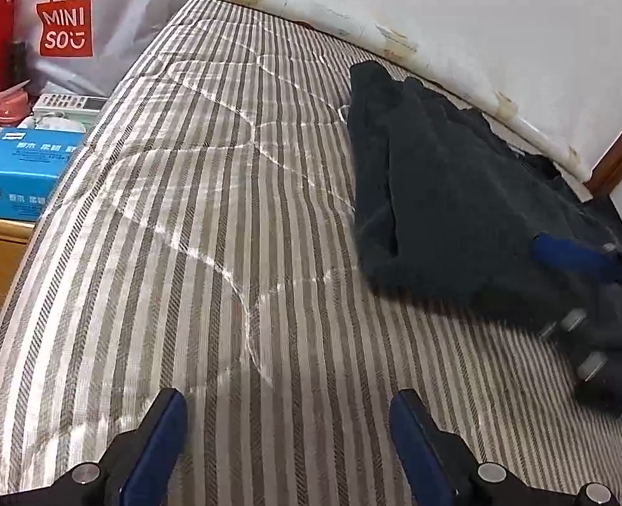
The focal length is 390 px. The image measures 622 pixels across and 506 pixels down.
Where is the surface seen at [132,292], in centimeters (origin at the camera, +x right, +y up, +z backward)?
(-6.6, -1.4, -13.3)

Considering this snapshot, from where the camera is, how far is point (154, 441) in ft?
0.26

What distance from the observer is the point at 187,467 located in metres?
0.10

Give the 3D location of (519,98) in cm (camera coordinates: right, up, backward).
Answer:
(41.5, 31.4, -65.0)

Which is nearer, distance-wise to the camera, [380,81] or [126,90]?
[126,90]

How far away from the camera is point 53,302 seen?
0.12 meters

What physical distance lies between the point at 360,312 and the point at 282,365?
5.0 cm

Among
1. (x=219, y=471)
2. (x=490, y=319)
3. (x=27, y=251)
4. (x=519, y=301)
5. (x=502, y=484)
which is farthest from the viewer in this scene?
(x=490, y=319)

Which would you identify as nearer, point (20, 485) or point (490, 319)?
point (20, 485)

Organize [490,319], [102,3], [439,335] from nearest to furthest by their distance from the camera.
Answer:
[439,335] < [490,319] < [102,3]

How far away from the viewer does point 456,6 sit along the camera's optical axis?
52.3 cm

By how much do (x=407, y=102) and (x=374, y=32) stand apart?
1.001 ft

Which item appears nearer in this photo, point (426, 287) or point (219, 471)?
point (219, 471)

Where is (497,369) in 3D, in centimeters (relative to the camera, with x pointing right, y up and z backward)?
(10.4, -6.1, -19.0)

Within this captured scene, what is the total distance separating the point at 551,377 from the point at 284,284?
0.605 feet

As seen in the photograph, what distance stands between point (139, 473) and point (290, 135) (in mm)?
230

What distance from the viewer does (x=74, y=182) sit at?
155mm

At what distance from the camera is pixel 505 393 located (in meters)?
0.18

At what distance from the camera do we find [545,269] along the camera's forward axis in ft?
0.65

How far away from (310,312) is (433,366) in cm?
6.5

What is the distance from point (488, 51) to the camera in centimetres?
58.1

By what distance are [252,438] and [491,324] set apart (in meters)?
0.16

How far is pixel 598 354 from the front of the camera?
0.392ft
